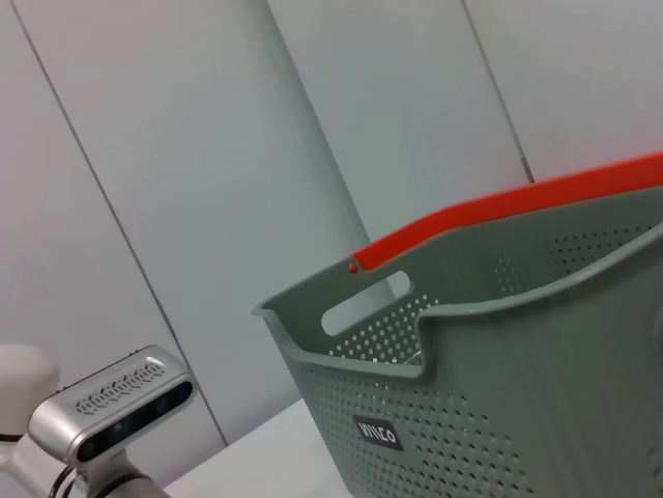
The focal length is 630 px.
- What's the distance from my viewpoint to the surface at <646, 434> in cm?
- The camera is separated from the surface at <646, 434> by 29 cm.
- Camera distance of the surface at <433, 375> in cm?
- From the viewpoint of this photo, the surface at <433, 375> is 33 cm away.
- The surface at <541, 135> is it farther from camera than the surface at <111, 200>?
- No.
